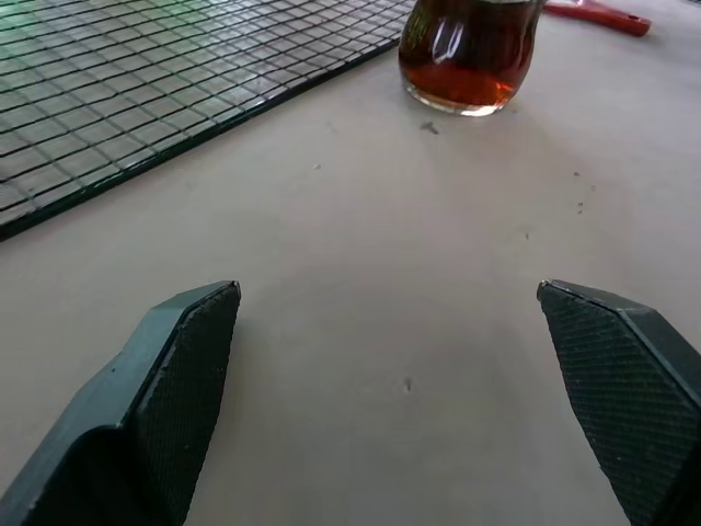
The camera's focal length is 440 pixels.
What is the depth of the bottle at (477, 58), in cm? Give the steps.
Physical size: about 5.6 cm
Endpoints: (399, 58), (531, 58)
Apparent size = 531 - 399 = 132 px
Distance = focal length * physical size / apparent size = 440 * 5.6 / 132 = 18.7 cm
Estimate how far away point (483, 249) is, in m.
0.132
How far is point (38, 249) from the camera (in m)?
0.108
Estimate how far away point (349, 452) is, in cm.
8.8
